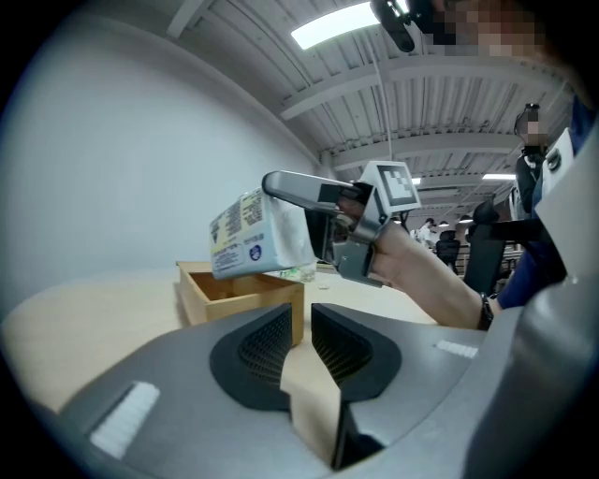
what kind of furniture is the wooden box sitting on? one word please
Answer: table
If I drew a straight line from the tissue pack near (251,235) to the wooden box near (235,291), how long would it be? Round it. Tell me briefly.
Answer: About 0.20 m, straight-line.
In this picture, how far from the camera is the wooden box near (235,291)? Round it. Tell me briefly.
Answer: The camera is 0.28 m from the wooden box near (235,291).
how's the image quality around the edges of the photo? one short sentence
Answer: the wide fisheye lens bends things and leaves the corners dark.
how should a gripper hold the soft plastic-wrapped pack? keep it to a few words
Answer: gently, by its sides
